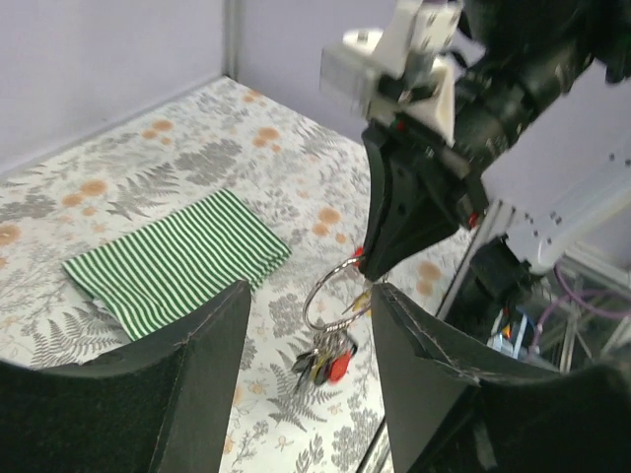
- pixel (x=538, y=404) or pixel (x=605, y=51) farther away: pixel (x=605, y=51)
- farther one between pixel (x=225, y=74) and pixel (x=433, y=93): pixel (x=225, y=74)
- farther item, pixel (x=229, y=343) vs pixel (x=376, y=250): pixel (x=376, y=250)
